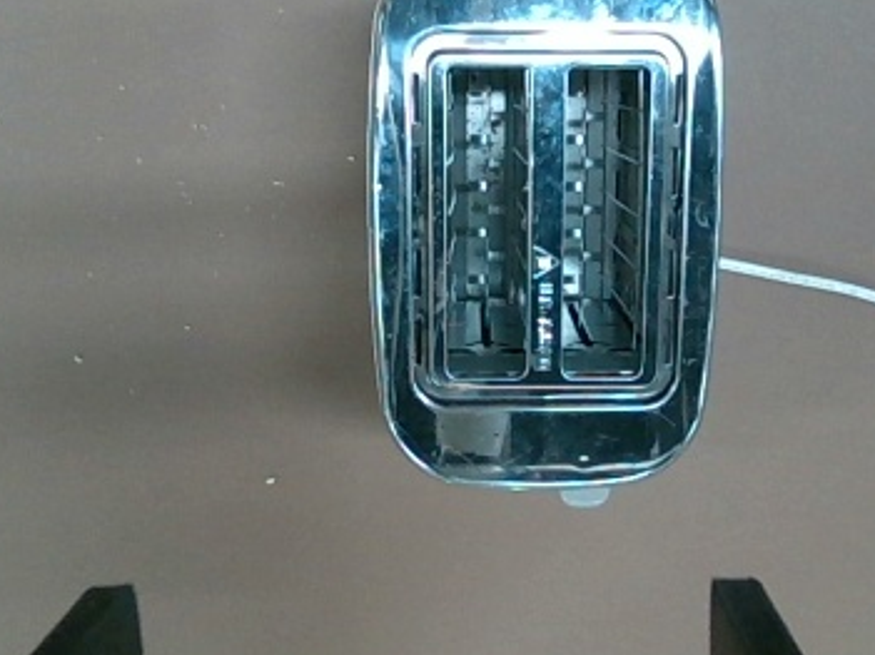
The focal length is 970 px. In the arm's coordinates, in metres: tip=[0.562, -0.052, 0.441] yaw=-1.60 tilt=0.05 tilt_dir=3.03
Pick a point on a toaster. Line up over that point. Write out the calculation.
Toaster: at (547, 237)
Where the gripper would land: (465, 251)
Offset right in the picture ≈ 0.038 m
Offset up in the picture ≈ 0.021 m
Picture right, in the arm's axes = (cos(yaw), sin(yaw)) = (cos(-1.60), sin(-1.60)) = (-0.029, -1.000)
Picture up, in the arm's axes = (-sin(yaw), cos(yaw)) = (1.000, -0.029)
Move = offset right × picture right + offset up × picture up = 0.038 × (-0.029, -1.000) + 0.021 × (1.000, -0.029) = (0.020, -0.039) m
Target = tip + move = (0.562, -0.052) + (0.020, -0.039) = (0.582, -0.091) m
Distance to move = √(0.020² + (-0.039)²) = 0.044 m
Lined up already (within 0.02 m)? 0.044 ≥ 0.02, so no
